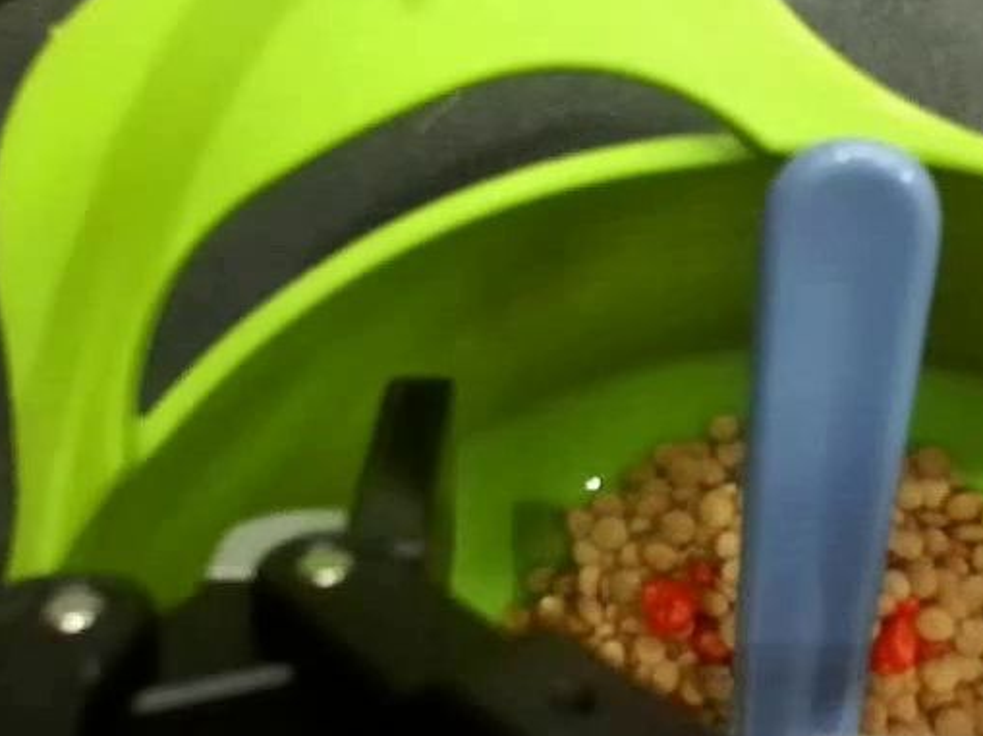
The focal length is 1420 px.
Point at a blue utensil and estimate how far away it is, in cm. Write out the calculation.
Pixel: (850, 226)
Endpoints: (751, 444), (900, 455)
Size in the image = √((900 - 751)² + (455 - 444)²) = 149 px
Actual size ≈ 1.6 cm
Depth = focal length × actual size / size in the image = 1420 × 1.6 / 149 = 15.2 cm
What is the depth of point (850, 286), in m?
0.14
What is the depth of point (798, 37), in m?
0.14
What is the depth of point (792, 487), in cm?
15.6
